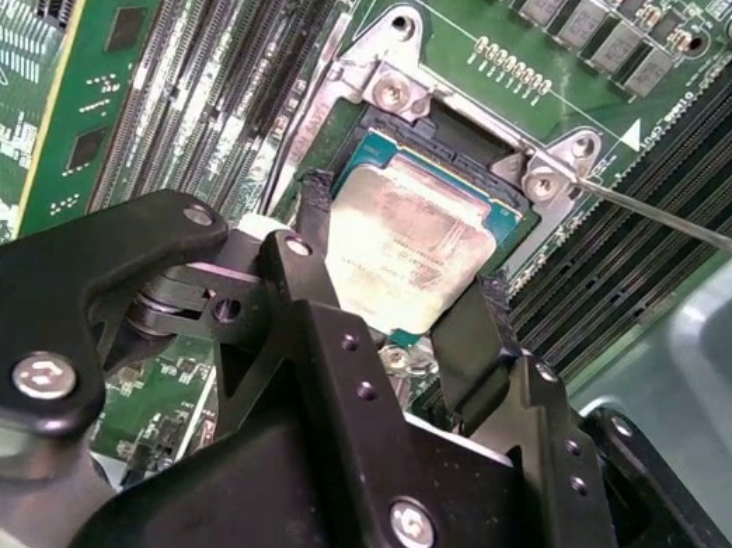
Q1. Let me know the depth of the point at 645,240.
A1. About 16.0 centimeters.

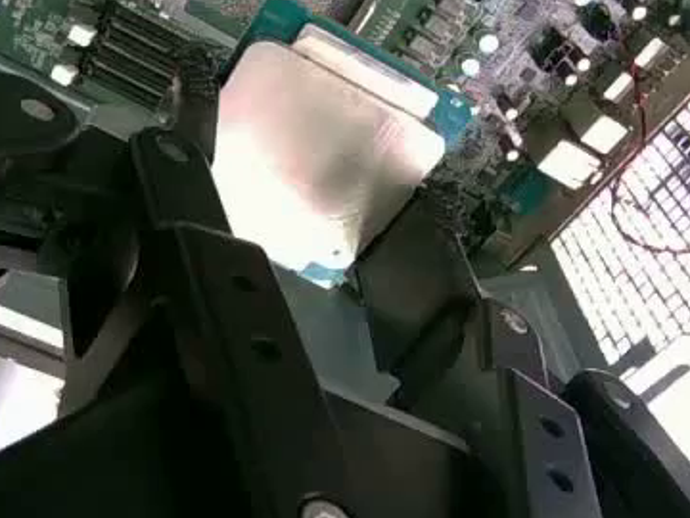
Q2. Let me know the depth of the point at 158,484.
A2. About 6.7 centimeters.

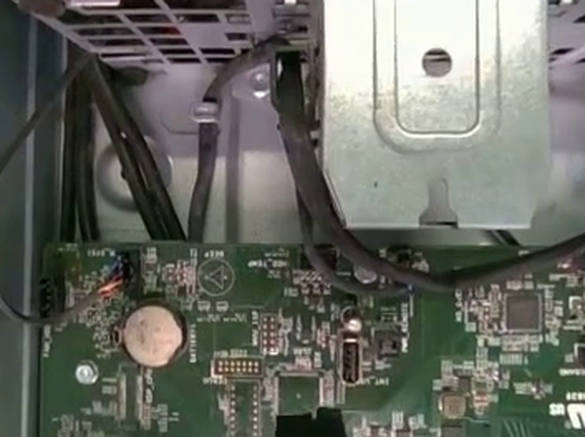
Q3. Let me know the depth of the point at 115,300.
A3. About 22.4 centimeters.

